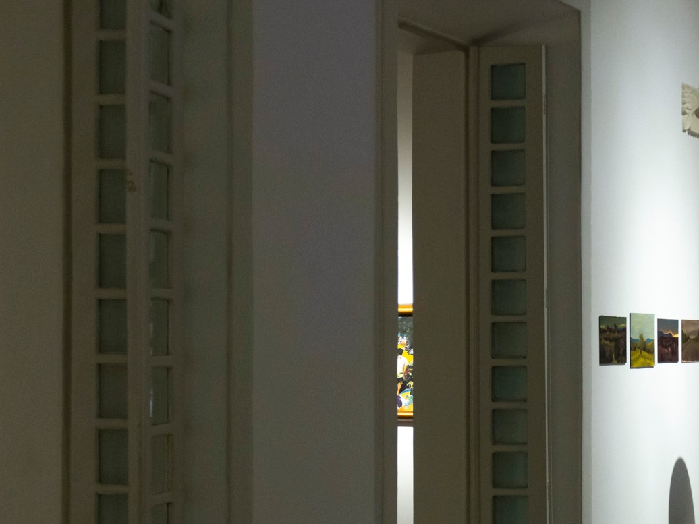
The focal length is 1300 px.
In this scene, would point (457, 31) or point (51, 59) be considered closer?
point (51, 59)

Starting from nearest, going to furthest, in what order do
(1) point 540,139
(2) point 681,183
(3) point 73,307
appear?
1. (3) point 73,307
2. (1) point 540,139
3. (2) point 681,183

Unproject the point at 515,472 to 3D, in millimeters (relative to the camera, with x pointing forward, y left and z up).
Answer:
(5837, -755, -955)

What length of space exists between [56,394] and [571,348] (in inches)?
111

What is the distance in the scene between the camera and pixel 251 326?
3736 mm

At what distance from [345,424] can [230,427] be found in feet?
2.23

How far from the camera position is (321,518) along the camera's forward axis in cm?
409

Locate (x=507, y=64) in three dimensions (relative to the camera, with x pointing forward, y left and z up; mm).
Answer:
(5968, -724, 903)

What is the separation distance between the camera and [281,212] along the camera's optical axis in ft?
13.0

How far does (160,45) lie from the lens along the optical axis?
3.69m

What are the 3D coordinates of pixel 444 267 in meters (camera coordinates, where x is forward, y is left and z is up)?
(5.97, -0.44, -0.03)

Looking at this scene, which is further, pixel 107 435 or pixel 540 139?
pixel 540 139

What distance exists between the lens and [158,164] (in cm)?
368

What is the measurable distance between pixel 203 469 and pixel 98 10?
132 cm

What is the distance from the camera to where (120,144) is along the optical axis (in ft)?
11.9

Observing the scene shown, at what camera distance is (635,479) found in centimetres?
625

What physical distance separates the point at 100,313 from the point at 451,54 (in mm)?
2914

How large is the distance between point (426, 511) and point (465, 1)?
2296mm

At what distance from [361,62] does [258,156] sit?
2.44 feet

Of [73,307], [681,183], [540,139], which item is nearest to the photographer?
[73,307]

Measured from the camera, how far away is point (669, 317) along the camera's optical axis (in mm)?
6714

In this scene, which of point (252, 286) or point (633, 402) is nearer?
point (252, 286)

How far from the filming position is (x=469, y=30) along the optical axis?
592cm
